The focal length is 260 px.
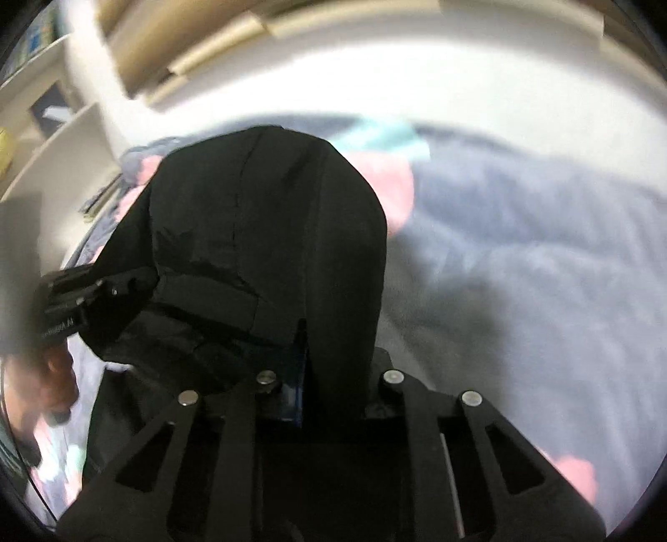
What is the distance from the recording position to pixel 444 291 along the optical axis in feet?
0.760

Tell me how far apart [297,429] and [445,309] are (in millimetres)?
193

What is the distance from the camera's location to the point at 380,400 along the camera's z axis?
7.7cm

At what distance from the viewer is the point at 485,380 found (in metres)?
0.173

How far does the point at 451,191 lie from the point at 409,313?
156 mm

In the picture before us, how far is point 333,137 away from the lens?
0.390 m

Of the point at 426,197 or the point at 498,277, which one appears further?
the point at 426,197

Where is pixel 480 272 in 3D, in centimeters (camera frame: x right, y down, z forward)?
(15.0, 0.4, 23.0)

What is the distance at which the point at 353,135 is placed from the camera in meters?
0.377

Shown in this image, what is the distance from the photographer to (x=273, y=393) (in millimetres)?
76

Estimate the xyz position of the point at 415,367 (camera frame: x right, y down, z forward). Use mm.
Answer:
(71, 85, 199)

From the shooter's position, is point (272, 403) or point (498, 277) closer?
point (272, 403)

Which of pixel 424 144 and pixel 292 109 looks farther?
pixel 292 109

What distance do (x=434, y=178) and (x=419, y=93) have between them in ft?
0.514

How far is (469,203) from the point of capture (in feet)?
0.854

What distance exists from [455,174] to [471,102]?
142 millimetres

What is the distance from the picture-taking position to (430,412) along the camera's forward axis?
0.205ft
